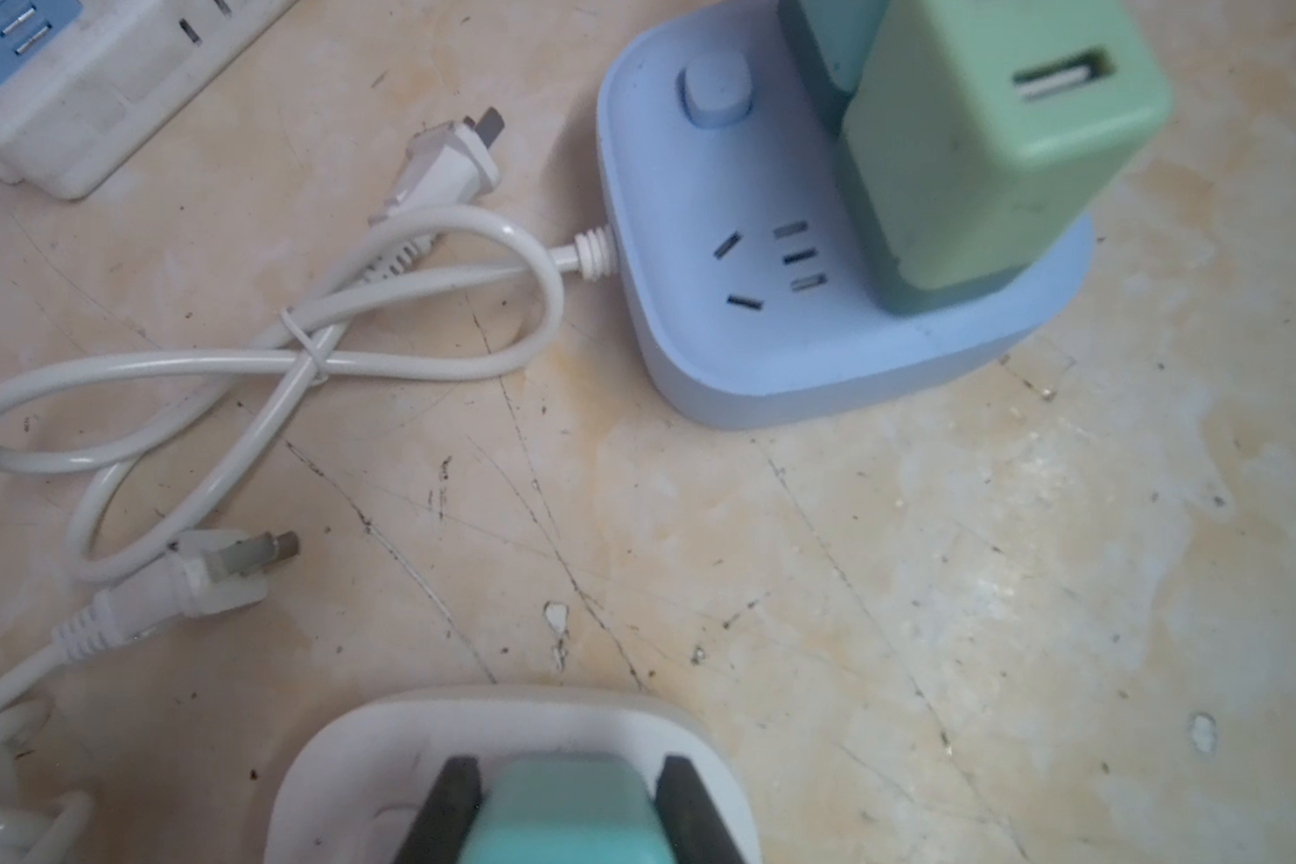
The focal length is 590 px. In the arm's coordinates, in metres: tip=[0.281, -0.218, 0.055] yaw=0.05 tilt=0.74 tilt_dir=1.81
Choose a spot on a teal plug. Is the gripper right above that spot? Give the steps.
Teal plug: at (565, 857)
Spot straight below the gripper: (565, 790)
Error right in the picture: about 0.005 m
Error up in the picture: about 0.001 m
Picture right, in the arm's axes = (cos(yaw), sin(yaw)) = (cos(0.05), sin(0.05)) = (0.999, 0.050)
Picture up, in the arm's axes = (-sin(yaw), cos(yaw)) = (-0.050, 0.999)
Move = error right * picture right + error up * picture up = 0.005 * (0.999, 0.050) + 0.001 * (-0.050, 0.999) = (0.005, 0.001) m
Goal = tip + move = (0.281, -0.218) + (0.005, 0.001) = (0.286, -0.217) m
Distance to move = sqrt(0.005^2 + 0.001^2) = 0.005 m
Lined up (within 0.02 m)? 0.005 < 0.02, so yes
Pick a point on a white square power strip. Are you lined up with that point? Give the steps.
White square power strip: at (353, 756)
Spot straight below the gripper: (565, 790)
Error right in the picture: about -0.047 m
Error up in the picture: about 0.000 m
Picture right, in the arm's axes = (cos(yaw), sin(yaw)) = (cos(0.05), sin(0.05)) = (0.999, 0.050)
Picture up, in the arm's axes = (-sin(yaw), cos(yaw)) = (-0.050, 0.999)
Move = error right * picture right + error up * picture up = -0.047 * (0.999, 0.050) + 0.000 * (-0.050, 0.999) = (-0.047, -0.002) m
Goal = tip + move = (0.281, -0.218) + (-0.047, -0.002) = (0.234, -0.220) m
Distance to move = sqrt((-0.047)^2 + (-0.002)^2) = 0.047 m
Lined up (within 0.02 m)? 0.047 >= 0.02, so no
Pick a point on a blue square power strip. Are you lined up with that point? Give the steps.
Blue square power strip: at (715, 319)
Spot straight below the gripper: (565, 790)
Error right in the picture: about 0.030 m
Error up in the picture: about 0.086 m
Picture right, in the arm's axes = (cos(yaw), sin(yaw)) = (cos(0.05), sin(0.05)) = (0.999, 0.050)
Picture up, in the arm's axes = (-sin(yaw), cos(yaw)) = (-0.050, 0.999)
Move = error right * picture right + error up * picture up = 0.030 * (0.999, 0.050) + 0.086 * (-0.050, 0.999) = (0.026, 0.087) m
Goal = tip + move = (0.281, -0.218) + (0.026, 0.087) = (0.307, -0.131) m
Distance to move = sqrt(0.026^2 + 0.087^2) = 0.091 m
Lined up (within 0.02 m)? 0.091 >= 0.02, so no
